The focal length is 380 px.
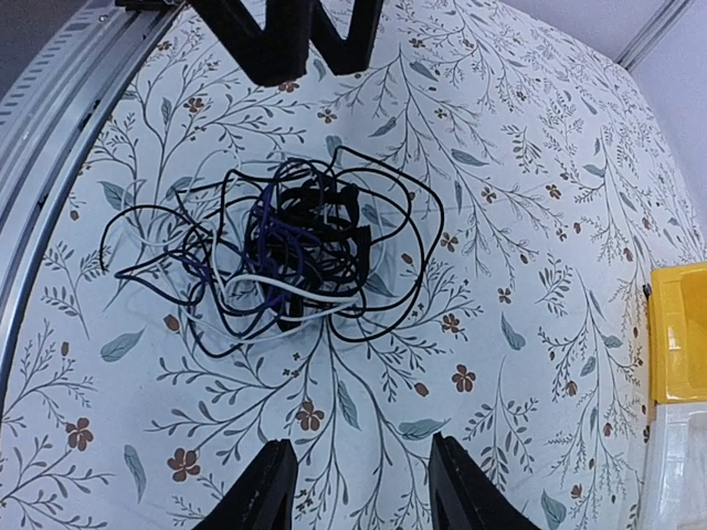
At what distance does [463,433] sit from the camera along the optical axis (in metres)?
0.204

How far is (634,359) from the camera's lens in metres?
0.257

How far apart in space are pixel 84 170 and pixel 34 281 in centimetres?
8.4

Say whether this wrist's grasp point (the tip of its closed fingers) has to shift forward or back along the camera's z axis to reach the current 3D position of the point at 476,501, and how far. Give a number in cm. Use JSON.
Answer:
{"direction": "back", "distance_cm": 3.2}

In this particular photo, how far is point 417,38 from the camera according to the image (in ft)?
1.161

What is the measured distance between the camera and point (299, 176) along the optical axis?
238 mm

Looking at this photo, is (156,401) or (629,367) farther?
(629,367)

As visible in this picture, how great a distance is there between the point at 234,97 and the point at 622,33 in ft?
2.400

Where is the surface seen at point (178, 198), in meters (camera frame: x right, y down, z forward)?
(-0.112, -0.041, 0.220)

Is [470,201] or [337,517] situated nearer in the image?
[337,517]

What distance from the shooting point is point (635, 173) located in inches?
14.51

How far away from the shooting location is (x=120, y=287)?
0.190 m

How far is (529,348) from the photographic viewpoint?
23.7cm

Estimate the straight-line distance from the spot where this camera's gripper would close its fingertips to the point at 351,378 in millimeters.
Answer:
111

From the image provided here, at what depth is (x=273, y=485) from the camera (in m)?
0.079

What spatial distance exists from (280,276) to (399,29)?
32.2 centimetres

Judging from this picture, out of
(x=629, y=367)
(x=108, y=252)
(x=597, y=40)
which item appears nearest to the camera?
(x=108, y=252)

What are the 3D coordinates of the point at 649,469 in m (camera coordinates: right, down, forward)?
(0.235, 0.166, 0.205)

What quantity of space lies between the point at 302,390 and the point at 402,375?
5.8cm

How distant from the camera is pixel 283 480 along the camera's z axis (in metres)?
0.089

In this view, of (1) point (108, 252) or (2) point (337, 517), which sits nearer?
(2) point (337, 517)

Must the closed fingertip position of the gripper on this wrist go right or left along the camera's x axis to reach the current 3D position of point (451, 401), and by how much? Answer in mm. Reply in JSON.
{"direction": "right", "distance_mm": 56}

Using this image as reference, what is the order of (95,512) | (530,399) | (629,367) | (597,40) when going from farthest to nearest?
(597,40), (629,367), (530,399), (95,512)

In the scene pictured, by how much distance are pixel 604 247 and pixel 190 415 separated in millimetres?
354

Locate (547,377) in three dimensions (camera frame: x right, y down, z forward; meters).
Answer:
(0.134, 0.080, 0.231)

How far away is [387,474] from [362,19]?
22.3cm

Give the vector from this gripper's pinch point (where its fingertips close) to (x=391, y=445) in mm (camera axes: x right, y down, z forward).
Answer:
(19, 50, 99)
